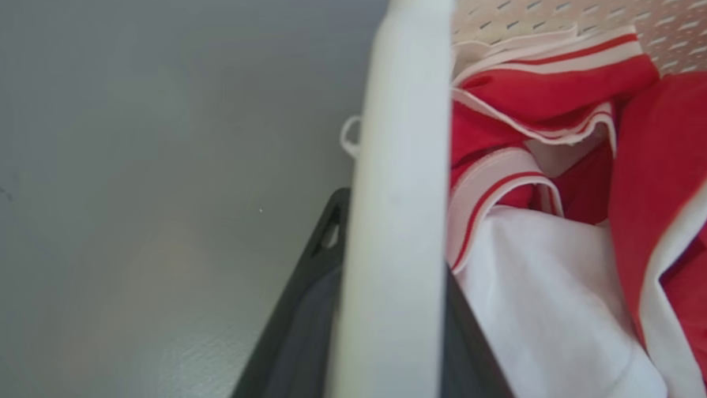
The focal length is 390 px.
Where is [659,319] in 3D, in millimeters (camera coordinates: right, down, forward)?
(95, 38, 118)

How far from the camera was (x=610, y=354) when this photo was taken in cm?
12.2

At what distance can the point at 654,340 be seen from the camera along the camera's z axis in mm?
122

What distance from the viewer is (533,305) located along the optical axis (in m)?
0.131

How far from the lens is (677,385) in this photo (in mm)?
134

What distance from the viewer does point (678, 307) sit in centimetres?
13.1

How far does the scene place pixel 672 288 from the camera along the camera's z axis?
13.1 cm

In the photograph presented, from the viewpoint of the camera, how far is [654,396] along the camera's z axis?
0.122m

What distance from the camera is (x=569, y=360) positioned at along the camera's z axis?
5.05 inches

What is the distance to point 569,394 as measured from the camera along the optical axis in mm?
129
